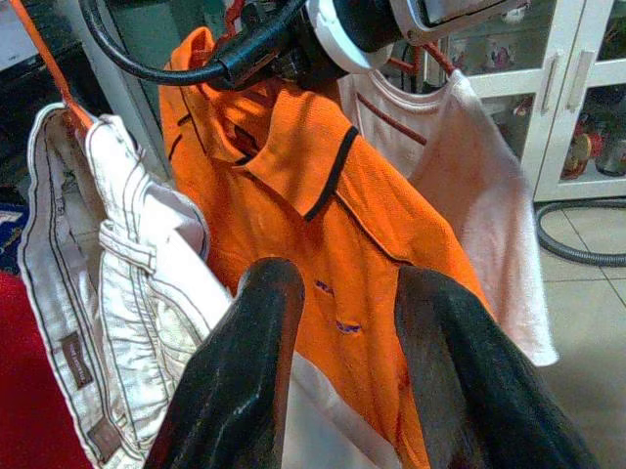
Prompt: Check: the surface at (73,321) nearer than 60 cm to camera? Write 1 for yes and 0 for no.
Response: 1

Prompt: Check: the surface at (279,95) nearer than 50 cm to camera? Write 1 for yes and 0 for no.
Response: 1

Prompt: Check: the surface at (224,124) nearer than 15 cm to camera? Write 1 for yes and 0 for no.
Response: 0

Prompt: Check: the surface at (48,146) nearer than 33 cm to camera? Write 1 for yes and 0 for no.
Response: 1

